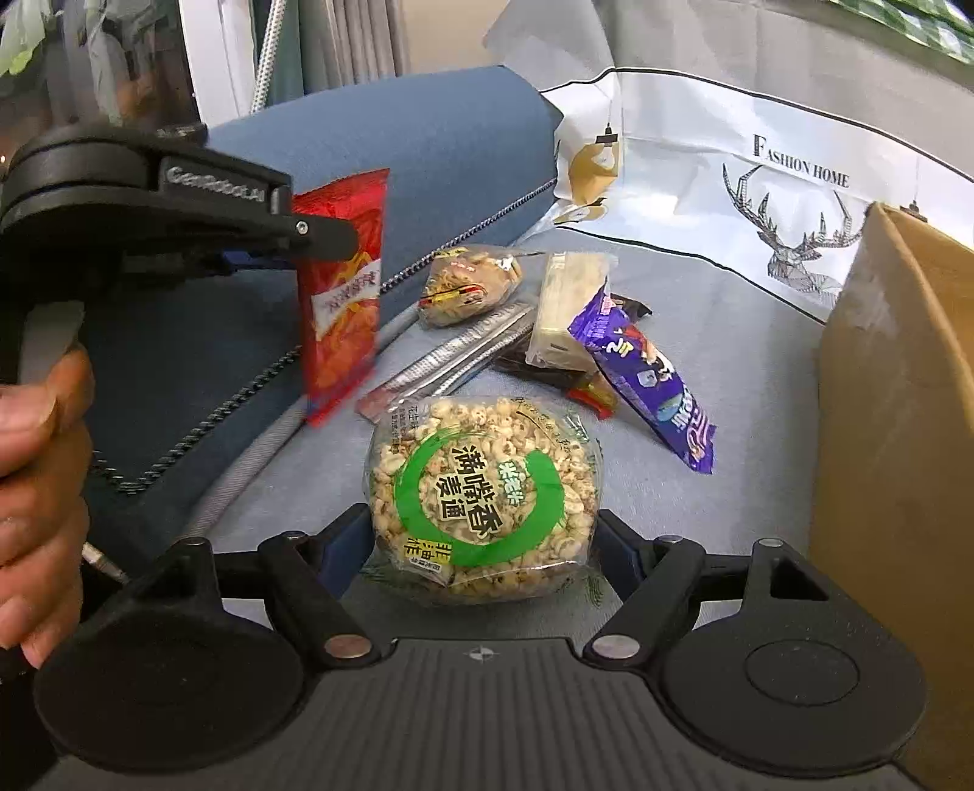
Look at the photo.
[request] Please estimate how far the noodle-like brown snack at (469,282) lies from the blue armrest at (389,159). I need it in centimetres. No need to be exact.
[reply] 10 centimetres
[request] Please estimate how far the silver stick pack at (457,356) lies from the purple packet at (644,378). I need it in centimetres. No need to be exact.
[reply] 12 centimetres
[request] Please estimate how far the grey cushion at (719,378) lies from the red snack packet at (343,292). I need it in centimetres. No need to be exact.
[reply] 23 centimetres
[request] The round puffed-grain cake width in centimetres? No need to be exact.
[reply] 7 centimetres
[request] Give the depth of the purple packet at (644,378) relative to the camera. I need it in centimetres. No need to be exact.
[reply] 20 centimetres
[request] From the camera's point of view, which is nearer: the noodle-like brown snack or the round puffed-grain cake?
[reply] The round puffed-grain cake
